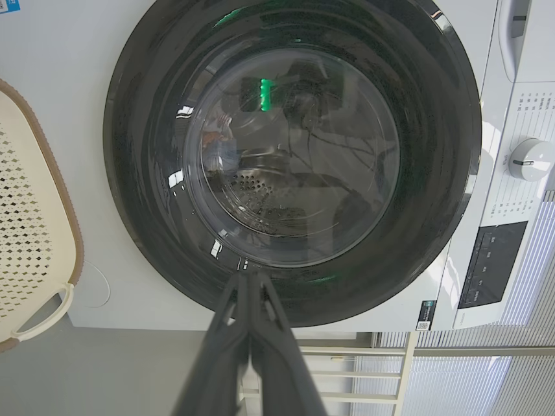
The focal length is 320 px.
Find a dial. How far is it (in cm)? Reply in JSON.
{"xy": [531, 159], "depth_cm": 36.8}
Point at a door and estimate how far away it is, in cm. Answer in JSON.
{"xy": [446, 161], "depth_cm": 37.4}
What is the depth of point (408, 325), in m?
0.504
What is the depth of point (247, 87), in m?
0.412
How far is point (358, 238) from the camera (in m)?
0.453
